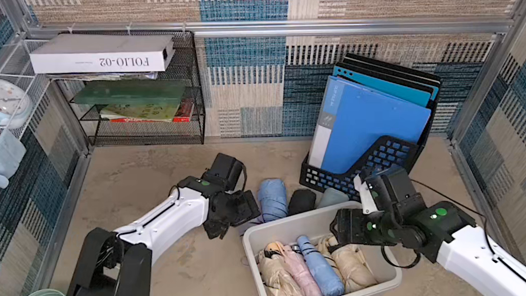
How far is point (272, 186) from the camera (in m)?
1.078
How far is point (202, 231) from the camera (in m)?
0.889
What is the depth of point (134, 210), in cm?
107.0
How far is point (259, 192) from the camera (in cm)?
106.4
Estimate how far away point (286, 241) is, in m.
0.934
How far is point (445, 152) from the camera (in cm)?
121.2
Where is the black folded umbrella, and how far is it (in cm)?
(302, 199), 106.3 cm
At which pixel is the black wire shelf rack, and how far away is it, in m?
(164, 107), 1.038 m
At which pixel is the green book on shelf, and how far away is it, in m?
(91, 92), 0.994 m
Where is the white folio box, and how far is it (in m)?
(61, 52), 0.811 m
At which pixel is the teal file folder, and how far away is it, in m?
(420, 92), 0.897 m
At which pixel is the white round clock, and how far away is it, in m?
(6, 103), 0.770 m
